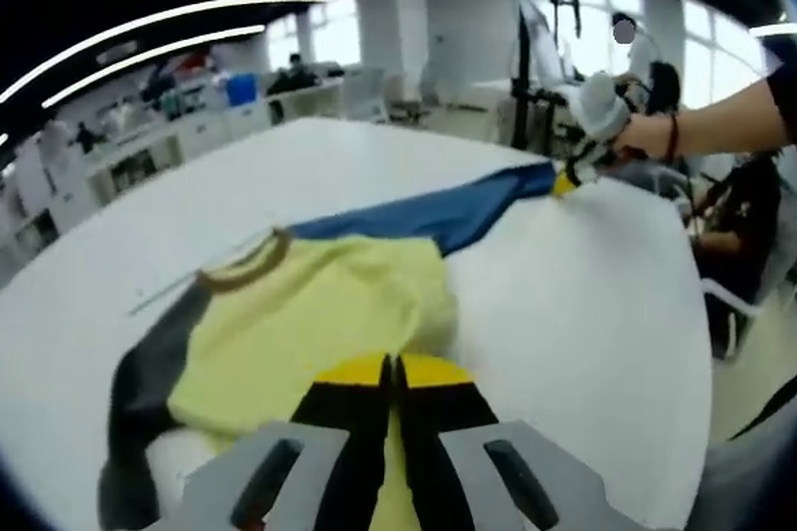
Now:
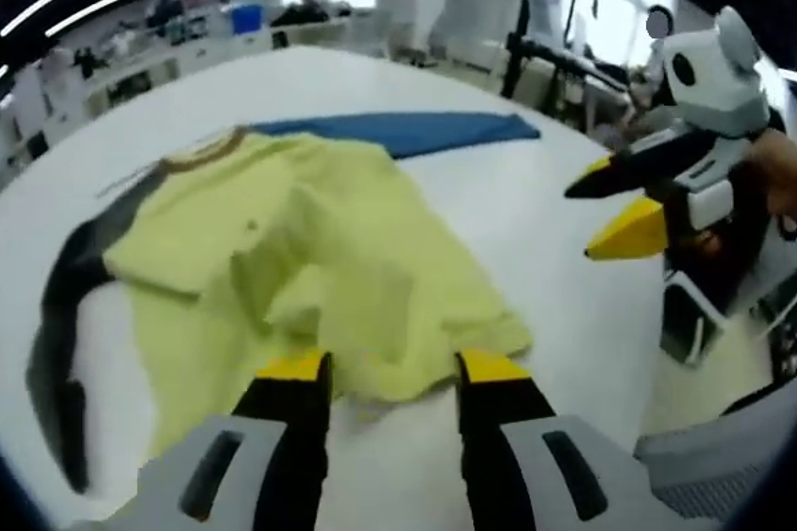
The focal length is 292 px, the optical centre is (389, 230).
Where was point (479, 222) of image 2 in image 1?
[548, 310]
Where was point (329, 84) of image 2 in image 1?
[352, 165]
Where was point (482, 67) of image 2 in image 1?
[475, 107]
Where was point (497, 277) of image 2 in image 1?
[576, 363]
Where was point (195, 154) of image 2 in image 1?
[236, 267]
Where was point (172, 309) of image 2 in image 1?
hidden
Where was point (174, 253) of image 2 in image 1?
[252, 396]
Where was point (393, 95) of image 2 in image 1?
[420, 171]
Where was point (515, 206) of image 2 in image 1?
[573, 282]
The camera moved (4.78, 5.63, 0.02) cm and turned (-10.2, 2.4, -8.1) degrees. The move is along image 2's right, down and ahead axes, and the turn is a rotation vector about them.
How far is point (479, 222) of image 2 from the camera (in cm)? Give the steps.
Same point in image 1: (548, 310)
Lens distortion: too large to triangulate
Estimated depth ≈ 24.8 cm
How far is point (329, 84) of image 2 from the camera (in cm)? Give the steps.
Same point in image 1: (352, 165)
Lens distortion: too large to triangulate
Estimated depth ≈ 51.5 cm
